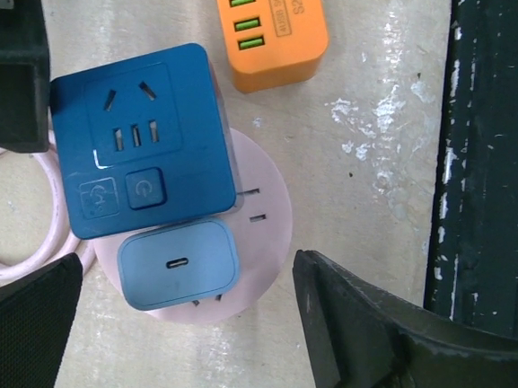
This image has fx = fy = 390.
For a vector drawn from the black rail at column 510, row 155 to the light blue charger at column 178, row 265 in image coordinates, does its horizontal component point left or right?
Left.

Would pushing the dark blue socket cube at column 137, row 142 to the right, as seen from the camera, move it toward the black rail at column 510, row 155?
Yes.

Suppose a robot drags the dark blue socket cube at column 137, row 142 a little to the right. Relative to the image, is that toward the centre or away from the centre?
Toward the centre.

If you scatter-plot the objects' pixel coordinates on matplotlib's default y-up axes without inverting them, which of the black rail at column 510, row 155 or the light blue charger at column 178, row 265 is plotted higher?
The light blue charger.

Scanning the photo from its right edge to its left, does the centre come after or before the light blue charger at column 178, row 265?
Before.

